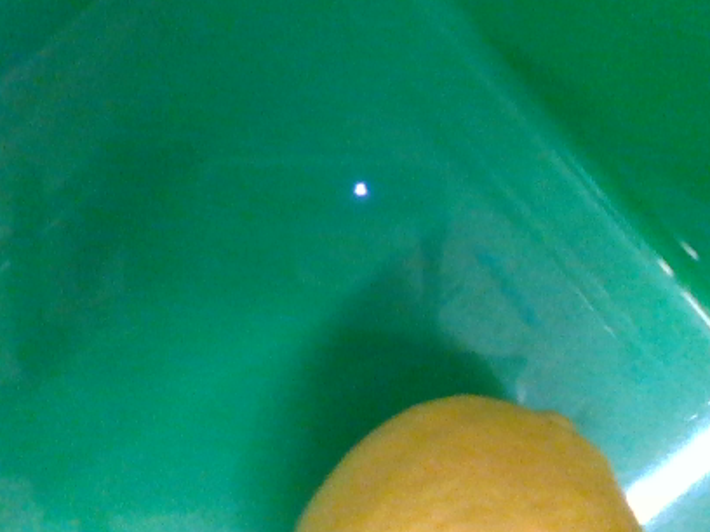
What distance separates pixel [185, 480] from pixel [373, 19]?
1) 1 cm
2) 9 cm
3) 2 cm
4) 4 cm
2)

Tell me how far into the scene pixel [185, 480] sits, measured from the camera.
1) 18 cm
2) 5 cm
3) 9 cm
4) 2 cm
1)

Compute the norm of the vector from pixel [596, 188] to pixel [568, 58]. Round it.
3 cm

Give me the range from the camera to pixel [260, 496].
1) 19 cm
2) 10 cm
1)

Could you estimate how far pixel [514, 331] is from the camera?
1) 38 cm
2) 19 cm
2)

Pixel [592, 204] and pixel [260, 496]: distance?
1) 8 cm
2) 4 cm
1)

I'm checking: pixel [596, 188] further than 30 cm from the camera?
1) No
2) Yes
1)

What's the depth to pixel [373, 19]?
1) 18 cm
2) 12 cm
1)

